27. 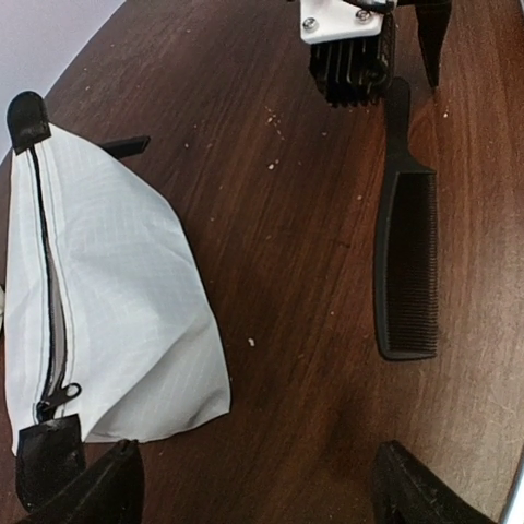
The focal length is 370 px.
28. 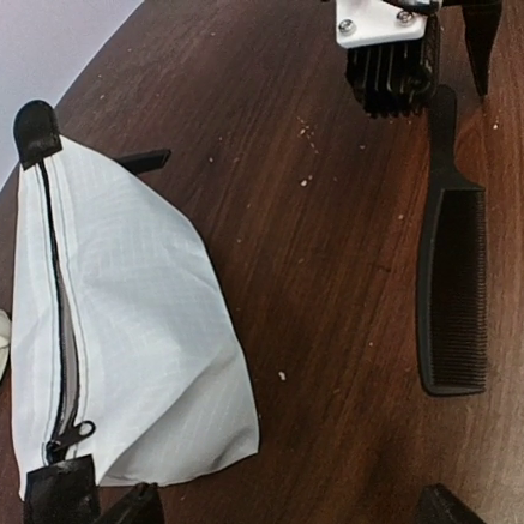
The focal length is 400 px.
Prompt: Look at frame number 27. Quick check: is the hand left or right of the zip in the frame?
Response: right

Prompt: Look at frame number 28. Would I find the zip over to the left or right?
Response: left

